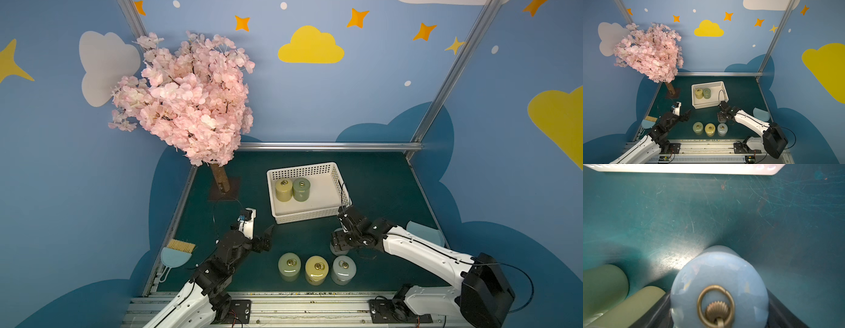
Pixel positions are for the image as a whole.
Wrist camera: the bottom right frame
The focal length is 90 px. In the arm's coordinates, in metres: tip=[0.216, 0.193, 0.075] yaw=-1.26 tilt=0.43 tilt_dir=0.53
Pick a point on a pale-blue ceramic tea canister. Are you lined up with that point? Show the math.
Pale-blue ceramic tea canister: pixel (717, 274)
Where the gripper would land: (714, 294)
Error right in the picture ≈ 0.005 m
Error up in the picture ≈ 0.029 m
Picture right, in the arm's axes = (cos(yaw), sin(yaw)) = (cos(-1.26), sin(-1.26)) = (0.306, -0.952)
Picture up, in the arm's axes = (-sin(yaw), cos(yaw)) = (0.952, 0.306)
Move = error right × picture right + error up × picture up = 0.005 × (0.306, -0.952) + 0.029 × (0.952, 0.306) = (0.029, 0.004) m
Goal = tip + move = (0.216, 0.193) + (0.029, 0.004) = (0.245, 0.197) m
Length of the move = √(0.029² + 0.004²) = 0.029 m
Lined up (within 0.02 m)? 0.029 ≥ 0.02, so no
